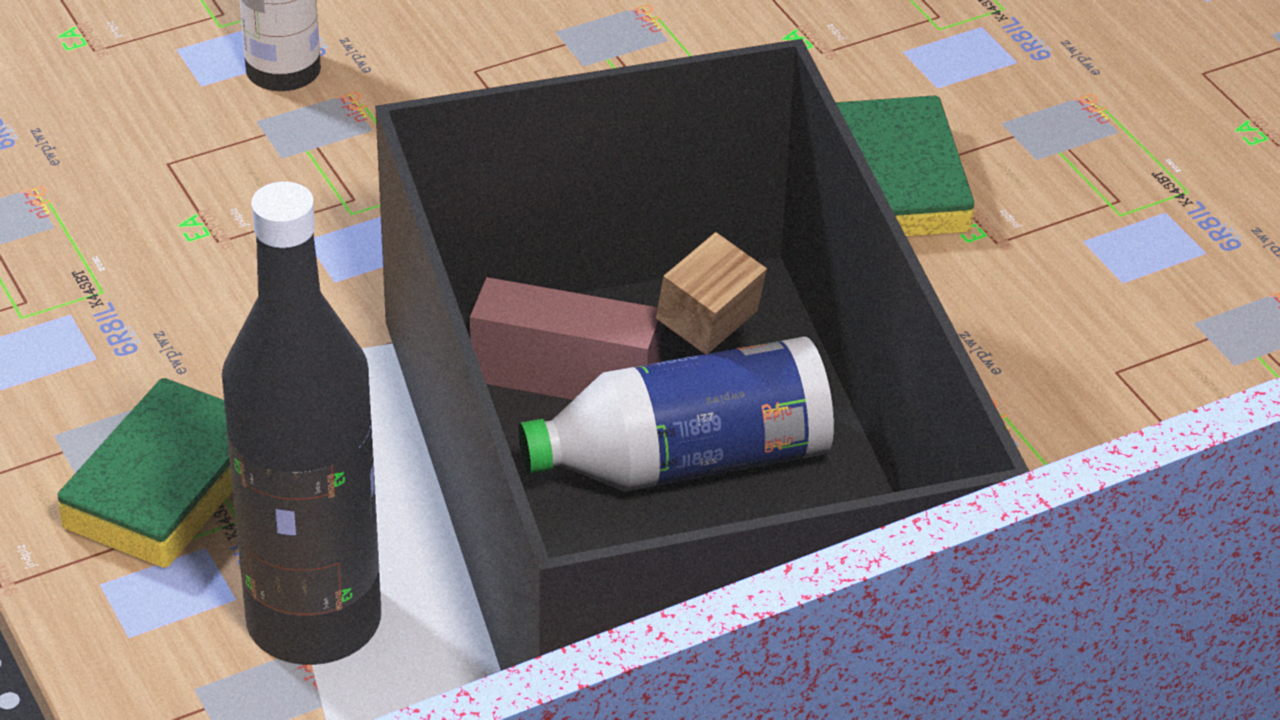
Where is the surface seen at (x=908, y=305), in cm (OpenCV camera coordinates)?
(14.9, -3.0, 172.7)

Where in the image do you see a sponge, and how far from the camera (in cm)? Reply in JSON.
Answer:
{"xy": [153, 476], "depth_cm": 178.0}

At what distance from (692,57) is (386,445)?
292 millimetres

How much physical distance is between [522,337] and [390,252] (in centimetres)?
9.3

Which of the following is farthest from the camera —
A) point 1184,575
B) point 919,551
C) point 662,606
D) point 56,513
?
point 56,513

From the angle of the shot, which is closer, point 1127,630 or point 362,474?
point 1127,630

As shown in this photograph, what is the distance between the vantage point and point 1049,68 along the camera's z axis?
2.12 metres

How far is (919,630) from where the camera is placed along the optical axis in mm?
1186

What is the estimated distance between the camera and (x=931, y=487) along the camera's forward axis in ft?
5.21

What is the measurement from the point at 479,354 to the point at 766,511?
201 mm

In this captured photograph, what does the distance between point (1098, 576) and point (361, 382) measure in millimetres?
508

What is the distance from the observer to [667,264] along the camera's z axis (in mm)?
1945

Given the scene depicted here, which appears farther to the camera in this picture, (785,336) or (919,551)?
(785,336)

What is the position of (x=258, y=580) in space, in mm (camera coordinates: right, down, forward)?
(-206, 119, 1682)

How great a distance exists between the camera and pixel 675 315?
180.7 centimetres

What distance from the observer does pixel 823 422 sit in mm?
1795

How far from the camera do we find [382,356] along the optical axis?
1.90m

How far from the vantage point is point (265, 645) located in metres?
1.72
